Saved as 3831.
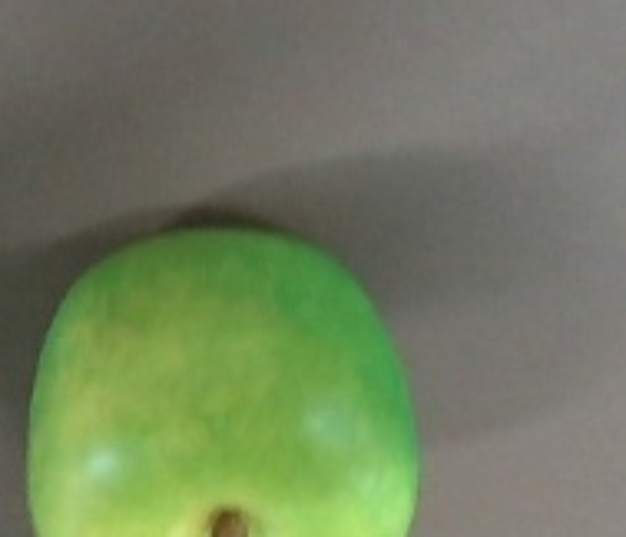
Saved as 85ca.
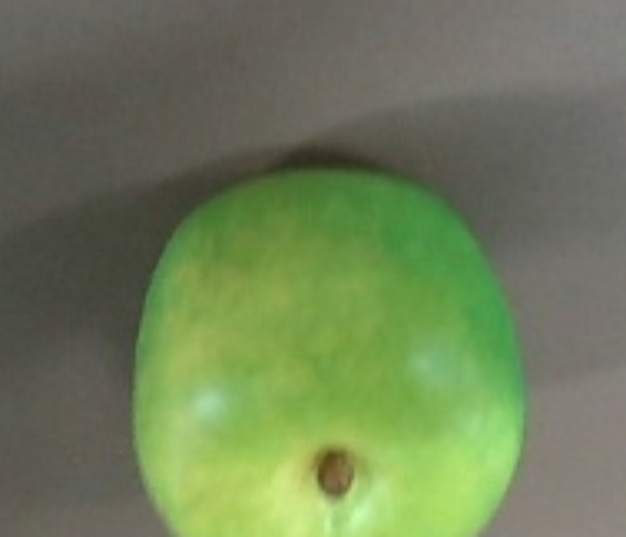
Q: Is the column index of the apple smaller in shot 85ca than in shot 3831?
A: no
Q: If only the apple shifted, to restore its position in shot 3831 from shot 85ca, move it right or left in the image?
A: left
